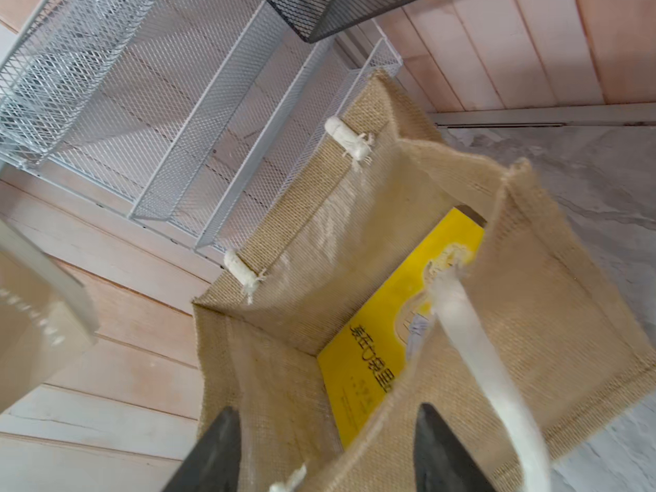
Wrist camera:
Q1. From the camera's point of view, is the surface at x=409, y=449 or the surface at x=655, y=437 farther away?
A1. The surface at x=655, y=437 lies farther out.

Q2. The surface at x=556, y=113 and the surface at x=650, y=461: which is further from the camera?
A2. The more distant is the surface at x=556, y=113.

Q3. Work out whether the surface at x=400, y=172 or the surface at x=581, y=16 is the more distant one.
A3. The surface at x=581, y=16 is the farther one.

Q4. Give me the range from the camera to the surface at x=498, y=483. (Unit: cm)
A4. Depth: 24.3 centimeters.

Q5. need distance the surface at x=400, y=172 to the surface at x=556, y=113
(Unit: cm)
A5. Straight line: 26.1 centimeters.

